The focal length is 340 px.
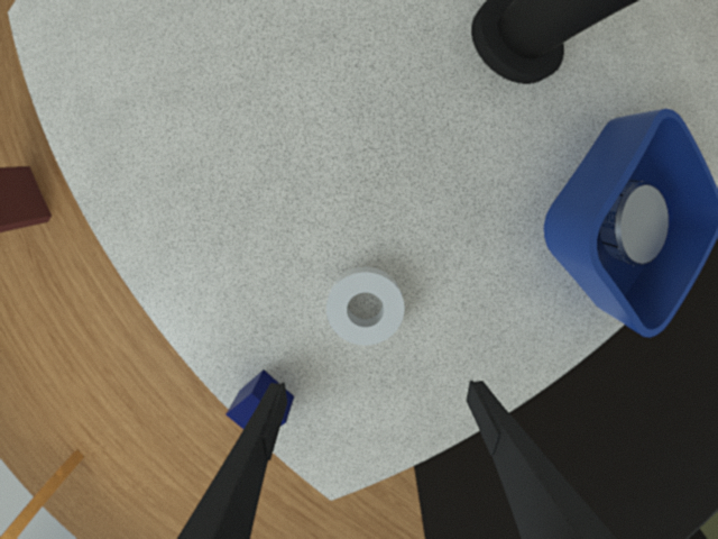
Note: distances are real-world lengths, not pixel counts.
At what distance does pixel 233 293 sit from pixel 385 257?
14.6 centimetres

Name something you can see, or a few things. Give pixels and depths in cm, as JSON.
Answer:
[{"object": "cube", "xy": [252, 399], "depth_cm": 28.1}, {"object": "can", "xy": [635, 224], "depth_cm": 24.1}, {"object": "bin", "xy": [598, 192], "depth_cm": 21.6}]

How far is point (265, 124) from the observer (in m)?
0.265

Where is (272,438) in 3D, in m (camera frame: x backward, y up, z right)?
(-0.114, -0.064, -0.033)

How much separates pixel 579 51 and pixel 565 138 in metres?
0.102

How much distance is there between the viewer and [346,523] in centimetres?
142.5

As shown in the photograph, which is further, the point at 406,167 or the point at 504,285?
the point at 504,285

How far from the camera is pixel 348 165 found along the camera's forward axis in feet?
0.896

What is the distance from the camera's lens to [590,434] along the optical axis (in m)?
0.477

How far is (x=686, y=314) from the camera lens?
486 millimetres

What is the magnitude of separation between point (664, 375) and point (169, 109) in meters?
0.875

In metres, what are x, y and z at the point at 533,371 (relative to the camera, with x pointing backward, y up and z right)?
(-0.320, -0.110, 0.190)

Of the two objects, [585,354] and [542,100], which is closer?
[542,100]

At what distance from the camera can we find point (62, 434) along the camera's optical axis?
138.6cm

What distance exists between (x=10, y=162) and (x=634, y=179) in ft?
7.335

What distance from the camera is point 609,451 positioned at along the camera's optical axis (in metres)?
0.415

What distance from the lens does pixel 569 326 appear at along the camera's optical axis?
0.307 meters
